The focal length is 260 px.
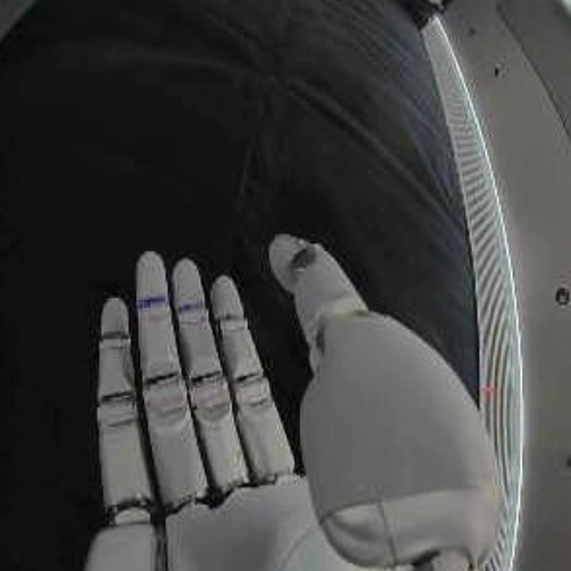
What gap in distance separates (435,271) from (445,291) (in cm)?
10.2

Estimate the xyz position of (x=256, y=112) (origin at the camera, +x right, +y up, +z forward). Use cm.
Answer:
(-9.0, 41.8, 73.8)

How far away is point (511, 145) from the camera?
1.337 metres

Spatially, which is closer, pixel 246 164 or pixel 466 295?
pixel 246 164

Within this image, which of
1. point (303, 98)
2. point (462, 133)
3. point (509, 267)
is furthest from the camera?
point (462, 133)

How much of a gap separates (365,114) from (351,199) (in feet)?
1.557

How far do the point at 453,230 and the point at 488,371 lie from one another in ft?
2.292

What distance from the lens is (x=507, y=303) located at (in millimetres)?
1210

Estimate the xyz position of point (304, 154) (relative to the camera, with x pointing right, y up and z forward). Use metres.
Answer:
(0.059, 0.335, 0.813)

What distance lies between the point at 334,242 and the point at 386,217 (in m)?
0.343

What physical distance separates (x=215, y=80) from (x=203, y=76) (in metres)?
0.036

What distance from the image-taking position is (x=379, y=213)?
0.969m

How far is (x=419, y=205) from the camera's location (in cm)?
120.1

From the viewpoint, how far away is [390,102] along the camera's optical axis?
1323mm

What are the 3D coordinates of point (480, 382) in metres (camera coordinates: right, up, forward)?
(1.124, -0.421, 1.217)

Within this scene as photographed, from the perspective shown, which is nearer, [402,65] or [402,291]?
[402,291]

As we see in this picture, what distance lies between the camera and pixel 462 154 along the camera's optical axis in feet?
5.716

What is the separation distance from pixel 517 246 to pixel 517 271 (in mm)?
132

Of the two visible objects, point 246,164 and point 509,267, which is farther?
point 509,267

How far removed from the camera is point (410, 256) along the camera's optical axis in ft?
3.387

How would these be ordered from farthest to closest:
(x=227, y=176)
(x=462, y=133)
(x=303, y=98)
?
(x=462, y=133) → (x=303, y=98) → (x=227, y=176)

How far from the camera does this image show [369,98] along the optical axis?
1.178 m

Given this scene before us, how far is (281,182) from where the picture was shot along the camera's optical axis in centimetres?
73.0
